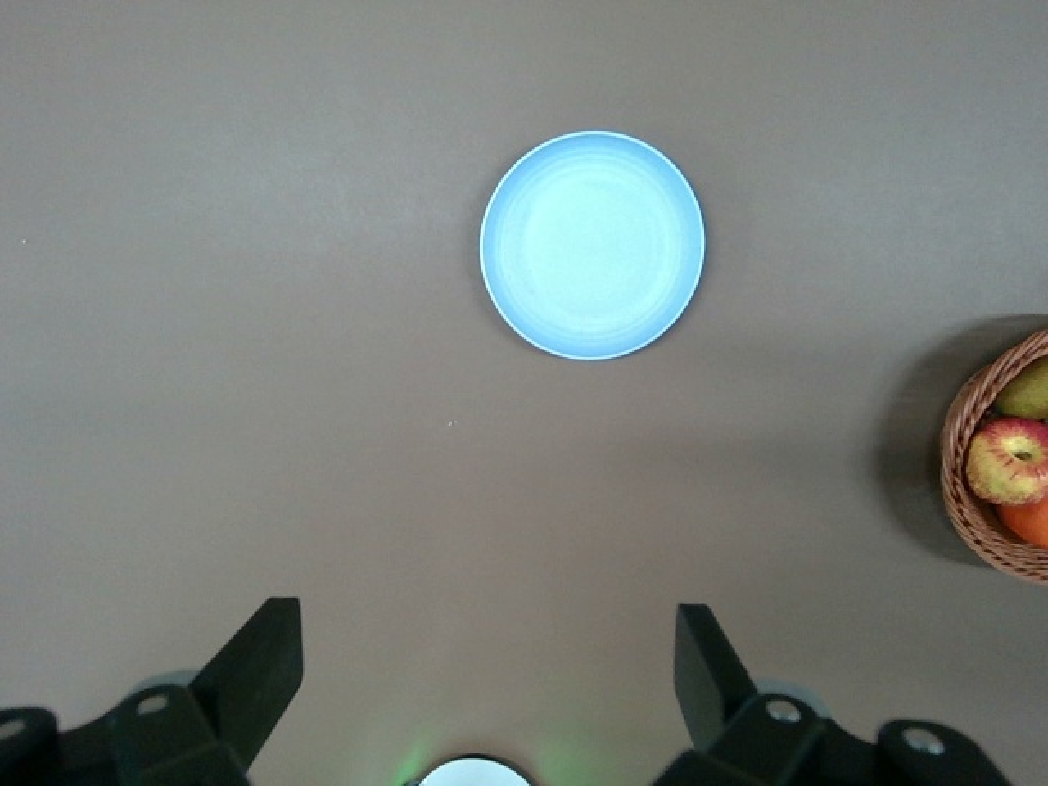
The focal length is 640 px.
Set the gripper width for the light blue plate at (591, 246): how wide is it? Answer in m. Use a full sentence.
The breadth of the light blue plate at (591, 246) is about 0.203 metres.

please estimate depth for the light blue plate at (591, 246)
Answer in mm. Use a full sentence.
In camera coordinates, the light blue plate at (591, 246) has a depth of 583 millimetres.

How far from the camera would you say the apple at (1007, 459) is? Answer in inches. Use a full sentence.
In this image, the depth of the apple at (1007, 459) is roughly 20.5 inches.

